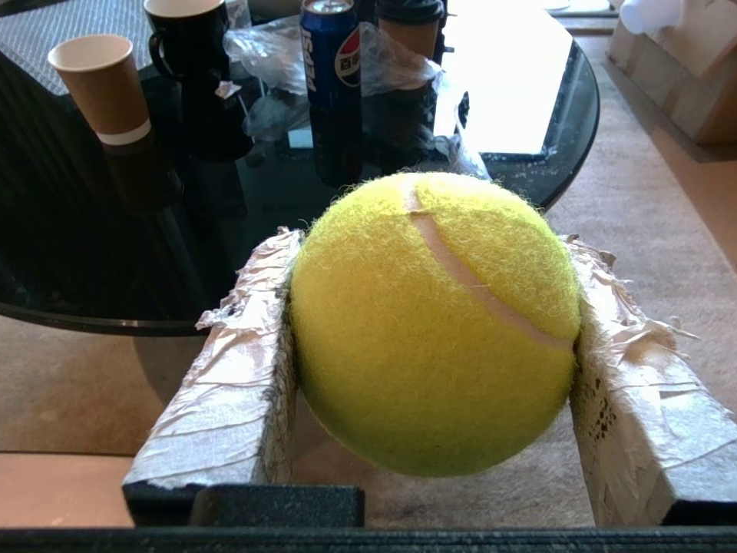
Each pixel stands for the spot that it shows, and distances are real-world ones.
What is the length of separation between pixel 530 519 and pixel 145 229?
25.14 inches

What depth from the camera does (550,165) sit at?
536 mm

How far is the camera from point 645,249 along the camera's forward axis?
1.046 metres

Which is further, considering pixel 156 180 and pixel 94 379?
pixel 94 379

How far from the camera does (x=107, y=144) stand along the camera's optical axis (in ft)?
1.867

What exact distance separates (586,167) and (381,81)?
81.3 cm

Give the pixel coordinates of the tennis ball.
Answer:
(434, 322)

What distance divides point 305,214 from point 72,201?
0.237 metres

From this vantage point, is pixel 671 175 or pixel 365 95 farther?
pixel 671 175

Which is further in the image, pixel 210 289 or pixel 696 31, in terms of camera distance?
pixel 696 31

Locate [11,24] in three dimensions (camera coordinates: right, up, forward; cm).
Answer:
(-55.5, 39.3, 78.1)

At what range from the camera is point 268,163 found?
21.42 inches

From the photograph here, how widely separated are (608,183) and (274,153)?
3.095ft

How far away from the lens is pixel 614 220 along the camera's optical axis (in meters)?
1.107

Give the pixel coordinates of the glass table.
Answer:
[31, 191]

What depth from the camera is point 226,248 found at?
45.8cm

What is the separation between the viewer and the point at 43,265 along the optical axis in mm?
446

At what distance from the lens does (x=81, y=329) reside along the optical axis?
410 millimetres

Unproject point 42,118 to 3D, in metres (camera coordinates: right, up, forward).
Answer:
(-0.393, 0.191, 0.603)
